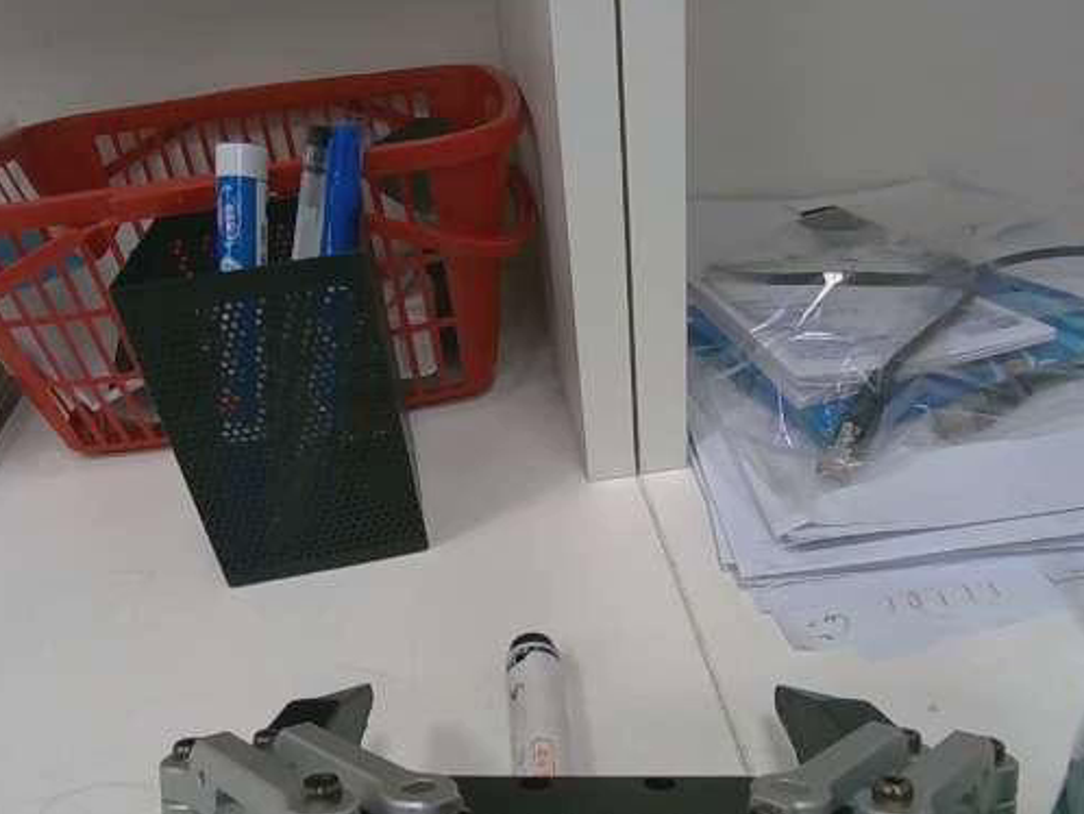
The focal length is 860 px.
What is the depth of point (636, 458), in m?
0.323
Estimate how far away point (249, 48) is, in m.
0.428
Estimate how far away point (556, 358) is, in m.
0.394
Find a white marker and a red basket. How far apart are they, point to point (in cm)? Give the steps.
White marker: pixel (538, 708), depth: about 22.0 cm
Red basket: pixel (25, 220), depth: about 29.3 cm
Gap in the image plane: about 23.3 cm
Depth gap = 29.3 - 22.0 = 7.3 cm
Straight-line distance = sqrt(gap in the image plane^2 + depth gap^2) = sqrt(23.3^2 + 7.3^2) = 24.4 cm
